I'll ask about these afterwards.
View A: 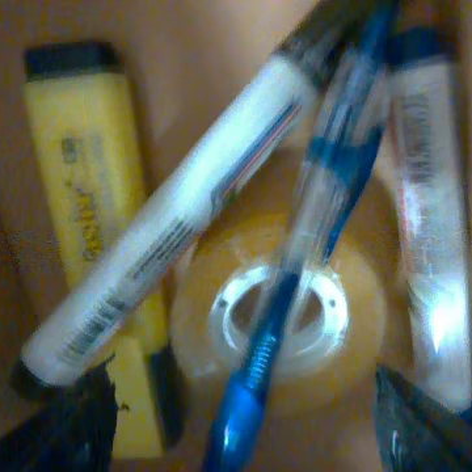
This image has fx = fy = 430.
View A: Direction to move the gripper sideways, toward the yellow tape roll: right.
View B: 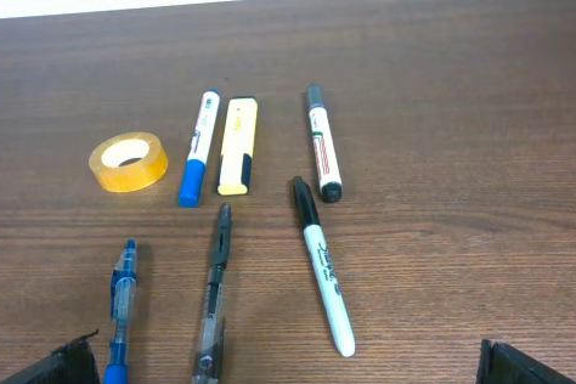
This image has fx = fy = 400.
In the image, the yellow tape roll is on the left.
